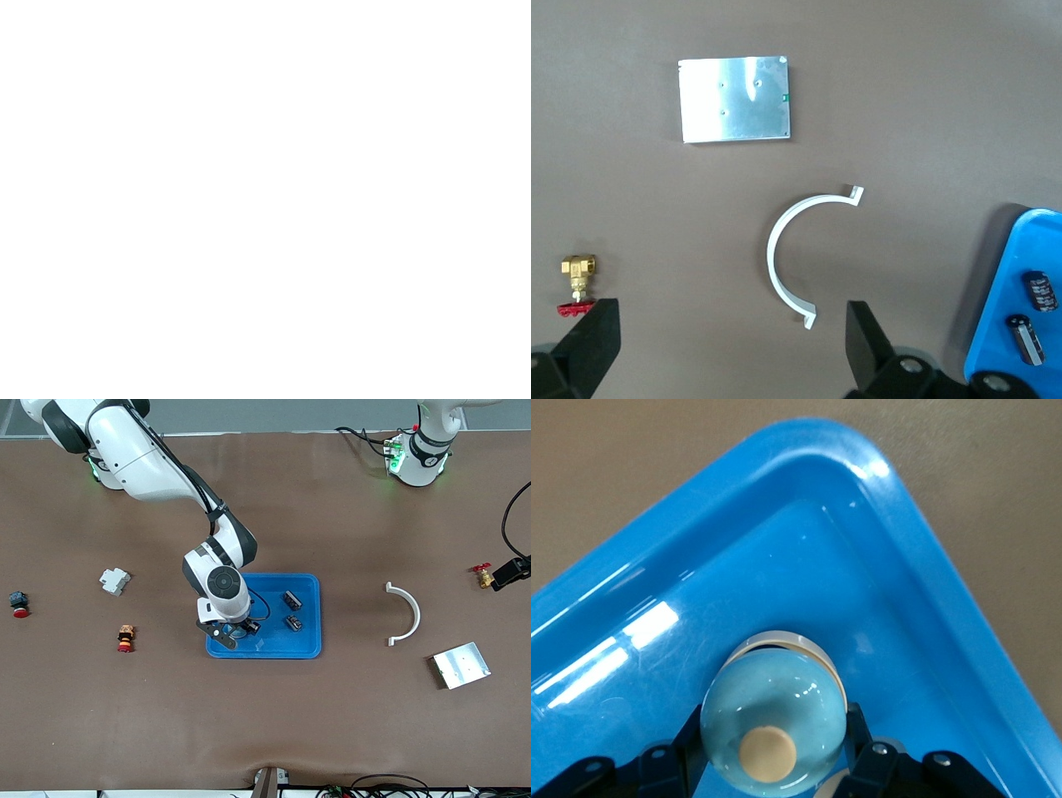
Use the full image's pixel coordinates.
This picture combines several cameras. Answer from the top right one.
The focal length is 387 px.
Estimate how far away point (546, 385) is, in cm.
9.3
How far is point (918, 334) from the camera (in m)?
0.540
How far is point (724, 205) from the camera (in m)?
0.514
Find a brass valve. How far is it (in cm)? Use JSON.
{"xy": [576, 281], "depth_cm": 49.0}
